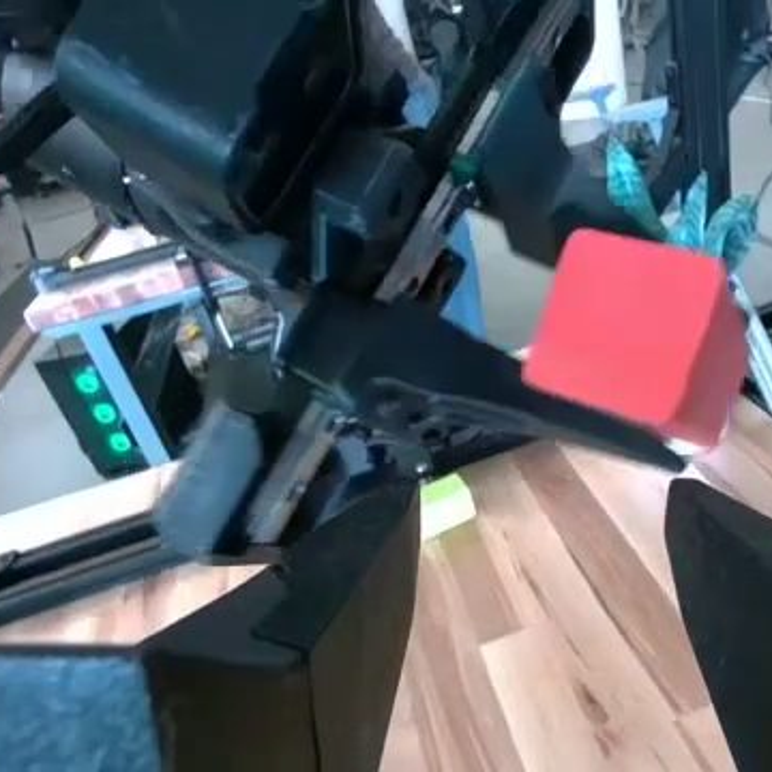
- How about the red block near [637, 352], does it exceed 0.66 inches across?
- yes
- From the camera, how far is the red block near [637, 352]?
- about 11.9 centimetres
